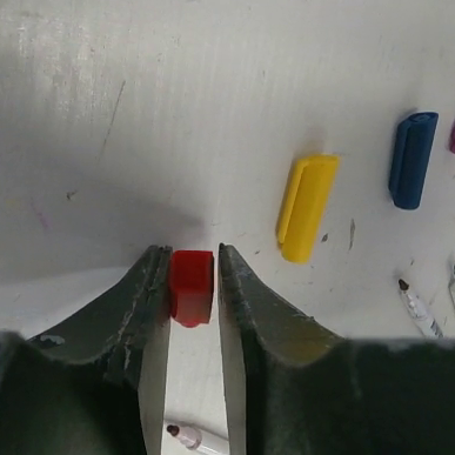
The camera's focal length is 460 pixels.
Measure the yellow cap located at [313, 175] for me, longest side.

I'd say 4.1 centimetres.

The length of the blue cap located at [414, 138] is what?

I'd put the blue cap located at [414, 138] at 4.1 centimetres.

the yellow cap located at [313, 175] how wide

About 1.5 centimetres, judging by the image.

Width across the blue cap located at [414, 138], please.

Something like 1.5 centimetres.

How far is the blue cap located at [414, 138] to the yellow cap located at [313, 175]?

Somewhere around 5.5 centimetres.

